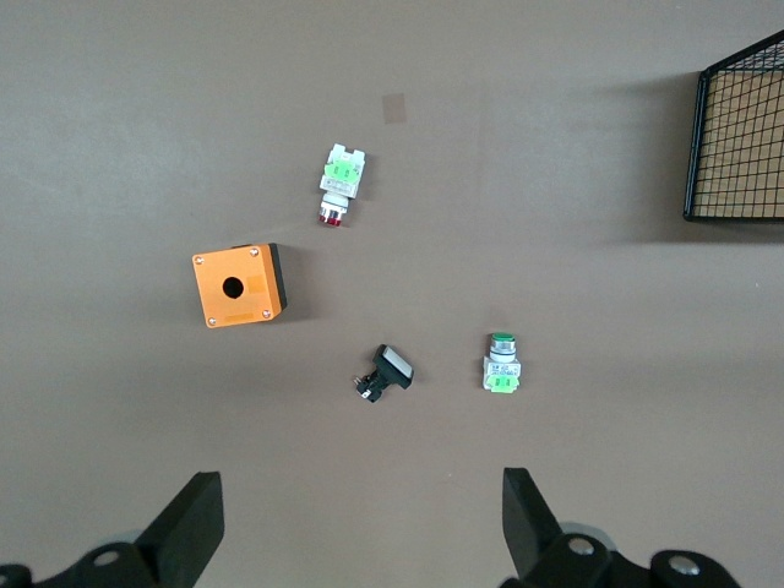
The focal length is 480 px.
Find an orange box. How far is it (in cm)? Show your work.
Pixel: (240, 278)
Endpoints: (233, 248), (247, 323)
Span in pixels = √((247 − 233)² + (323 − 248)²) = 76 px
Real span ≈ 7.7 cm
Distance from the camera = focal length × real span ÷ span in pixels = 480 × 7.7 ÷ 76 = 48.6 cm
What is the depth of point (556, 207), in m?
0.526
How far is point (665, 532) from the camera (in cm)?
59.6
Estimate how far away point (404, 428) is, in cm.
57.6
